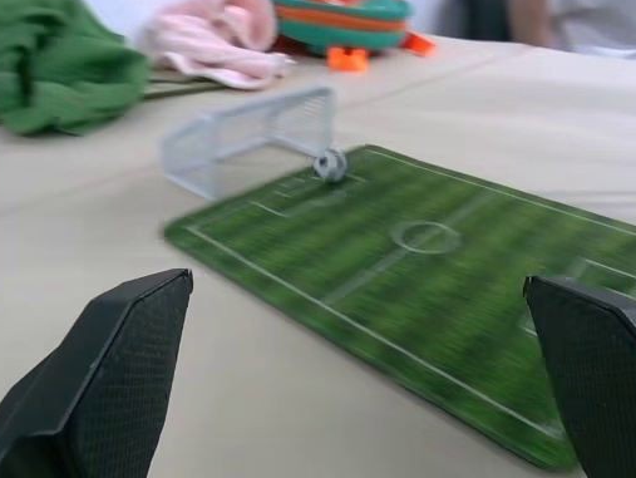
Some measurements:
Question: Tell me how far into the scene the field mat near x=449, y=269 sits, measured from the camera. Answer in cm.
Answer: 25.4 cm.

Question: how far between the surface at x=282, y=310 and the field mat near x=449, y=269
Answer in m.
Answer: 0.090 m.

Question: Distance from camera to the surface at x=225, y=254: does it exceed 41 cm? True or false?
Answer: False.

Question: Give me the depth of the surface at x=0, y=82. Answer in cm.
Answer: 48.7 cm.

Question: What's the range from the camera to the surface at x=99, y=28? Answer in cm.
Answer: 52.9 cm.

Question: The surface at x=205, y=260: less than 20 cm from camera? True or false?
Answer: False.

